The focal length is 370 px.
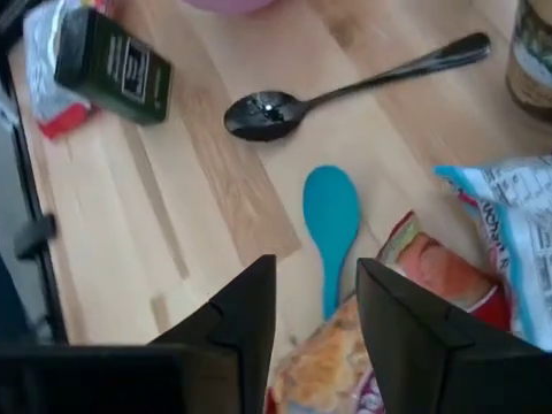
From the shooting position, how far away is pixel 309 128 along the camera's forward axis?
10.05 inches

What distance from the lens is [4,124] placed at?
1.402 feet

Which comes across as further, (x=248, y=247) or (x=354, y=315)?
(x=248, y=247)

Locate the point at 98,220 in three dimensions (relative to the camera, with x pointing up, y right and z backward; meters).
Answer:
(-0.012, -0.159, -0.337)

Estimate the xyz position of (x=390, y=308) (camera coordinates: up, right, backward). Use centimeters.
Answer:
(-2.1, 2.4, -7.7)

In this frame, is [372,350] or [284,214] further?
[284,214]

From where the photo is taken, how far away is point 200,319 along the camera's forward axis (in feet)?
0.223

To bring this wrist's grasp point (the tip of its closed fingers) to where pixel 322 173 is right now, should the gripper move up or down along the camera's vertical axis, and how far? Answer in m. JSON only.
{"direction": "up", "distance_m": 0.040}

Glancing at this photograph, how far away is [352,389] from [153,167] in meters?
0.235

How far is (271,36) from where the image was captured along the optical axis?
28.3 centimetres

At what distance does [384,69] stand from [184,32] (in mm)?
185

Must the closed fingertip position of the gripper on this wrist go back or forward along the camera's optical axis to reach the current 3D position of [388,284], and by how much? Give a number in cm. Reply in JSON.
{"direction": "back", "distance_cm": 2.6}

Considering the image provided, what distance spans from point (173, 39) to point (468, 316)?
1.110 feet

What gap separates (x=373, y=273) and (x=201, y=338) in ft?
0.151

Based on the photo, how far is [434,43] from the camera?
0.226m

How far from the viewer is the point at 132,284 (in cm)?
30.4

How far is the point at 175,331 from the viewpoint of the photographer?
0.064 meters

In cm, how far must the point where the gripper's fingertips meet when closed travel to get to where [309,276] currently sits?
13.1

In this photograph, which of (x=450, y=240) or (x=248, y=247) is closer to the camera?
(x=450, y=240)

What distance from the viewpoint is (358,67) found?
0.246 m

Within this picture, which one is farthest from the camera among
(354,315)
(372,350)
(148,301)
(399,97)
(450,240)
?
(148,301)

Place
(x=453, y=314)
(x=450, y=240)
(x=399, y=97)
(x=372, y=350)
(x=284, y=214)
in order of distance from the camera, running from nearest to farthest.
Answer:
(x=453, y=314) → (x=372, y=350) → (x=450, y=240) → (x=399, y=97) → (x=284, y=214)

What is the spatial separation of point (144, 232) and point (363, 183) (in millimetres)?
184

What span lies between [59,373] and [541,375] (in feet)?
0.160

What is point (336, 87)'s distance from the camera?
0.825ft

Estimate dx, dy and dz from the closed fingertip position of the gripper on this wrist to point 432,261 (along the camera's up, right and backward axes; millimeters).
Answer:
(-8, 64, -72)

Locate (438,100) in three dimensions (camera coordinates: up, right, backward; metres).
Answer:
(0.063, 0.097, -0.219)
